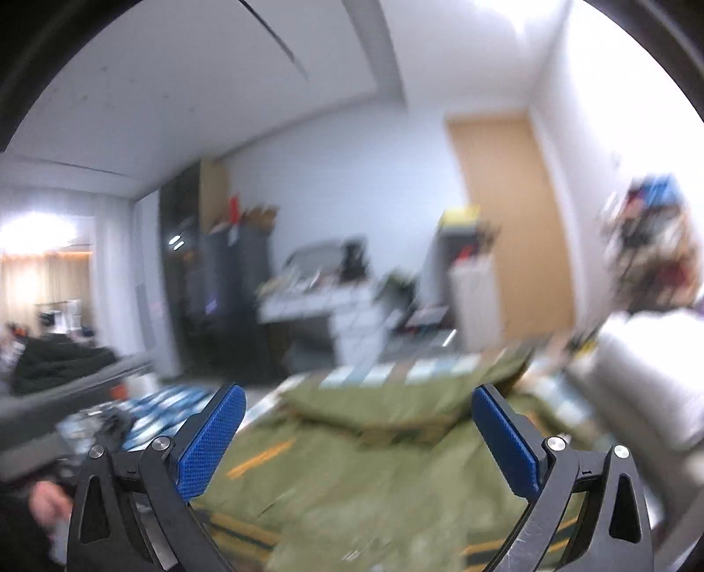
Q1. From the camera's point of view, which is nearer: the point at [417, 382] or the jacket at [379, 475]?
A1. jacket at [379, 475]

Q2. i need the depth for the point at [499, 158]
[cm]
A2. 184.8

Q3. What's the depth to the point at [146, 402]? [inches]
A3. 15.2

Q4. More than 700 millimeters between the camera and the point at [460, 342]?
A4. yes

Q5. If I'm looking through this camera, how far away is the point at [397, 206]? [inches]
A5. 82.4

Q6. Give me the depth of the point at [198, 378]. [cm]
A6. 226.1

